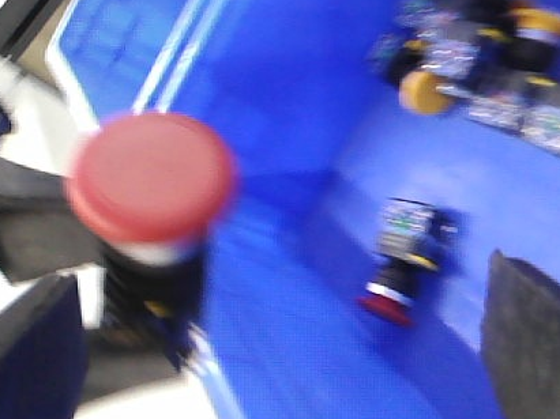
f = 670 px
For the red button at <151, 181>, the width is 3.8 cm.
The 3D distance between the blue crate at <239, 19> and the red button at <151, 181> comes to 34.7 cm.
